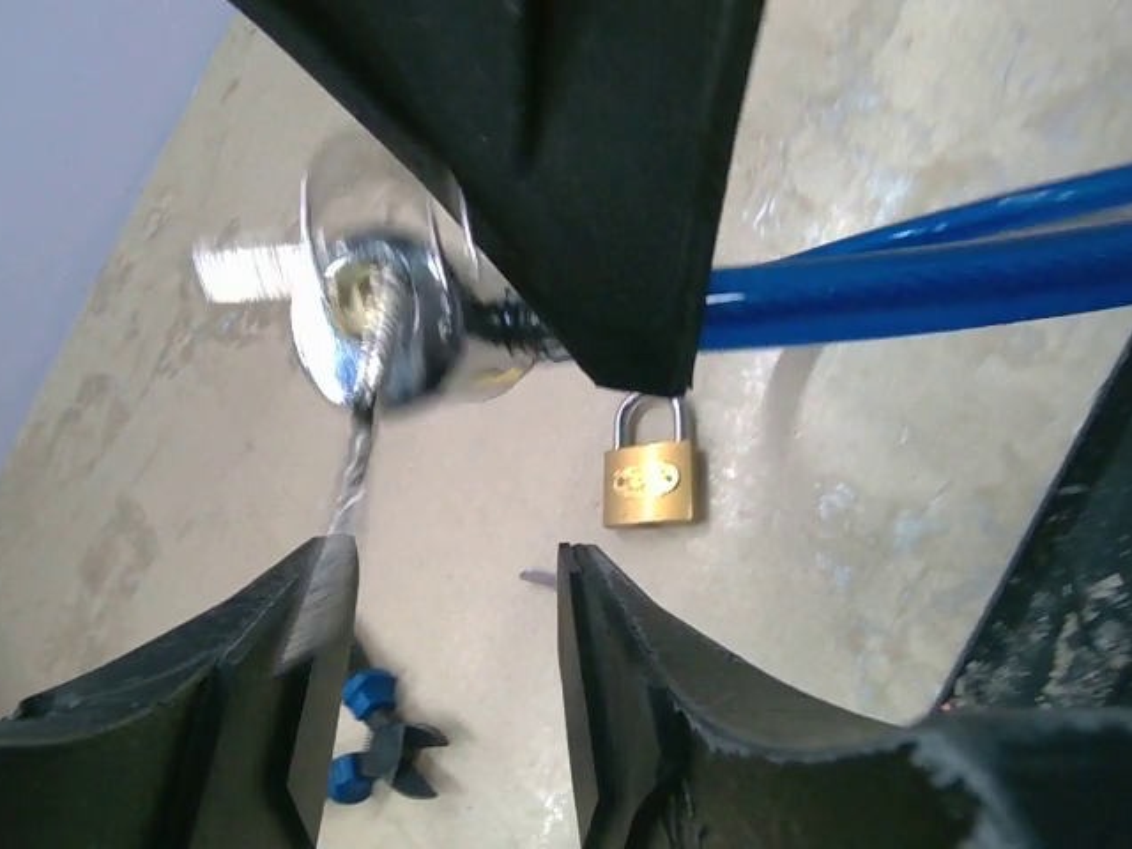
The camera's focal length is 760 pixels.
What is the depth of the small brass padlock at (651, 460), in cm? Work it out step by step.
Physical size: about 3.6 cm
Edges: (605, 460), (696, 460)
Size in the image = 696 - 605 = 91 px
Distance = focal length * physical size / size in the image = 760 * 3.6 / 91 = 30.1 cm
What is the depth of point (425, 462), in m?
0.375
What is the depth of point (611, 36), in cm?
7.7
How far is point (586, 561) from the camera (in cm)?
12.6
